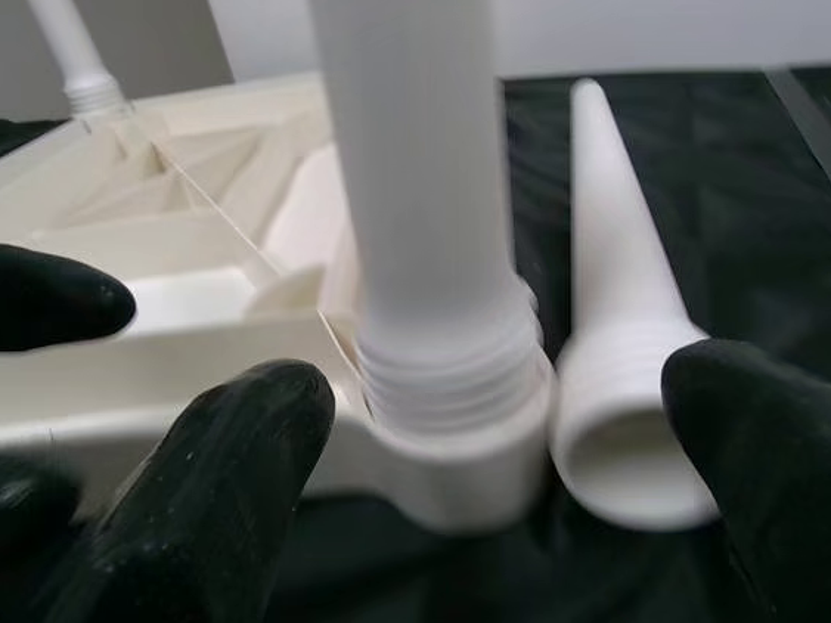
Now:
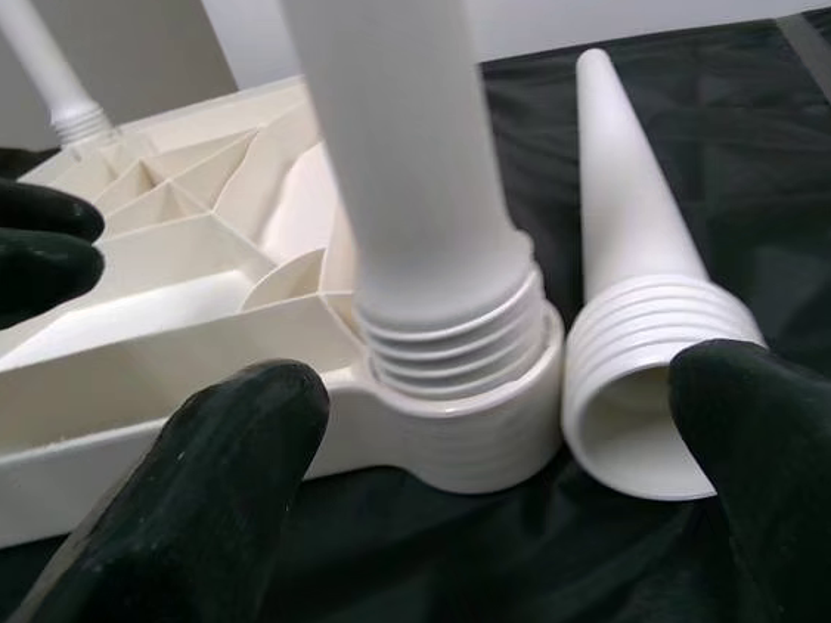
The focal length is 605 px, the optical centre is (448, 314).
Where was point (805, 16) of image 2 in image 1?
[791, 72]
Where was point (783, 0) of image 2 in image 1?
[772, 53]
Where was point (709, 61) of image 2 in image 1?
[702, 103]
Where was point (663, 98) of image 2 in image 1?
[659, 135]
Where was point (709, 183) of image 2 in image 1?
[703, 222]
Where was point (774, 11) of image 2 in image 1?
[764, 62]
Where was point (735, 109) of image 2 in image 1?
[728, 154]
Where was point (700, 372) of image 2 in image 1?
on the gripper
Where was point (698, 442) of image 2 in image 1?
on the gripper
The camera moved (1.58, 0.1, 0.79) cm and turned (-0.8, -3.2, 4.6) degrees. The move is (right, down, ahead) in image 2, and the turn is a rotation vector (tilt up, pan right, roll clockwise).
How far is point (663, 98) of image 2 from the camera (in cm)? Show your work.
In image 1: (659, 135)
Lens distortion: small
Without the rotation = (659, 135) rotated by (0.8, 3.2, -4.6) degrees = (683, 104)
Disparity in x = 683 - 663 = 20 px
Pixels from centre = 683 - 448 = 235 px
Depth = (focal length * move right - pixels from centre * move ahead) / disparity = (605 * 1.58 - 235 * 0.79) / 20 = (955.9 - 185.65) / 20 = 770.25 / 20 = 38.5 cm
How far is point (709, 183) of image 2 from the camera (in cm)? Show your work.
In image 1: (703, 222)
Lens distortion: small
Without the rotation = (703, 222) rotated by (0.8, 3.2, -4.6) degrees = (736, 189)
Disparity in x = 736 - 709 = 27 px
Pixels from centre = 736 - 448 = 288 px
Depth = (focal length * move right - pixels from centre * move ahead) / disparity = (605 * 1.58 - 288 * 0.79) / 27 = (955.9 - 227.52) / 27 = 728.38 / 27 = 27.0 cm
